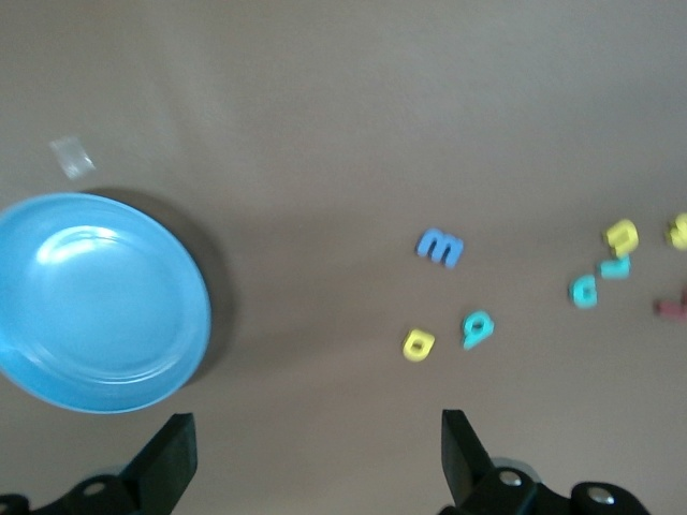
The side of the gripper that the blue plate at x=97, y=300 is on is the left.
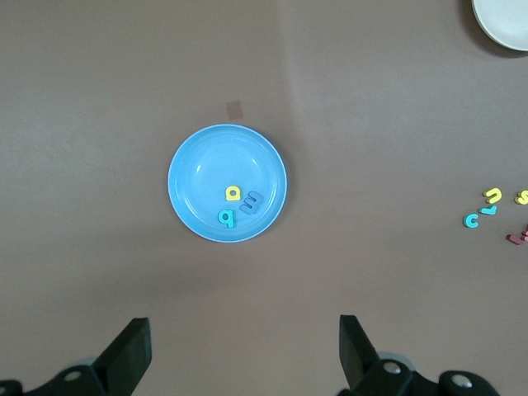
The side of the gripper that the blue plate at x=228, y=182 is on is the left.
